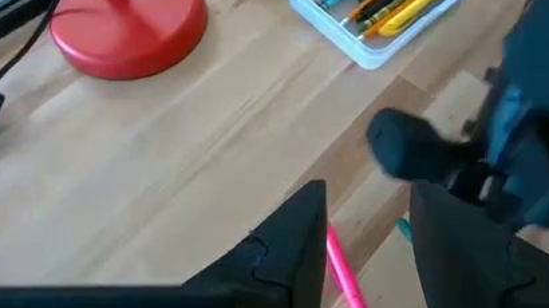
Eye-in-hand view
how far ahead of the gripper tips is the pink pen at 352,293 along its axis
I need it in m. Number only.
=> 0.166
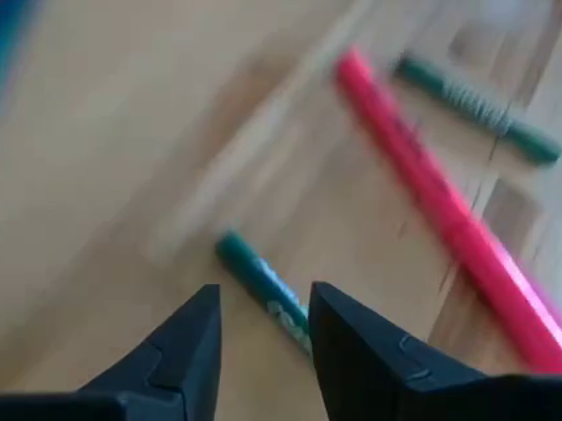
how far ahead of the gripper tips is the pink pen at 452,215 along its axis
I need it in m. Number only.
=> 0.045
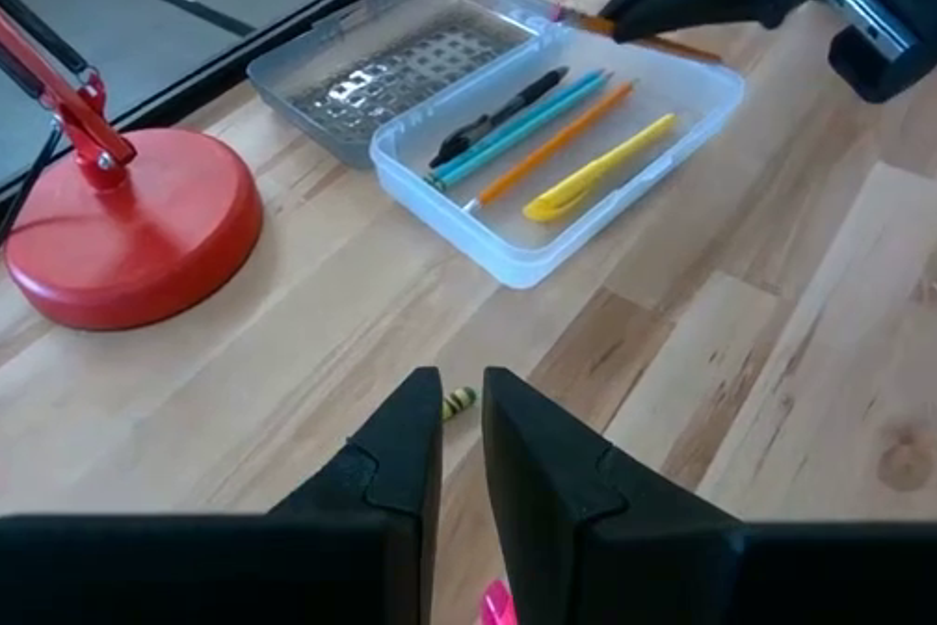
how far ahead of the gripper tips is the yellow marker at 605,166 along its axis
I need it in m. Number only.
=> 0.285
